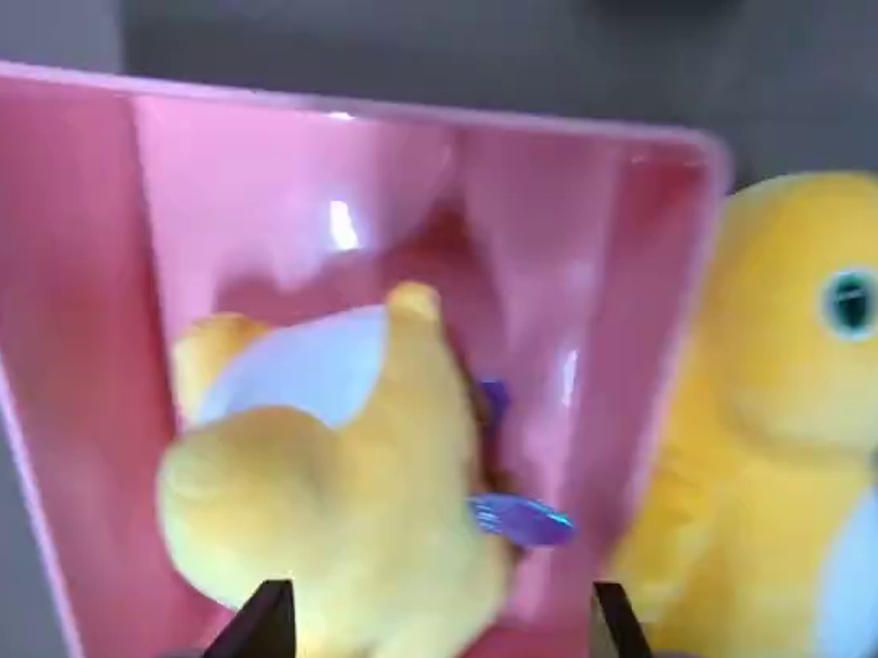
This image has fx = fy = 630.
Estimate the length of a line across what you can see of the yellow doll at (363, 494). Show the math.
Real size ≈ 12.2 cm
Endpoints: (169, 548), (476, 463)
Apparent size = √((476 - 169)² + (548 - 463)²) = 319 px
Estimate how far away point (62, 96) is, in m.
0.229
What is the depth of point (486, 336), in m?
0.320
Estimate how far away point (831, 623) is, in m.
0.244
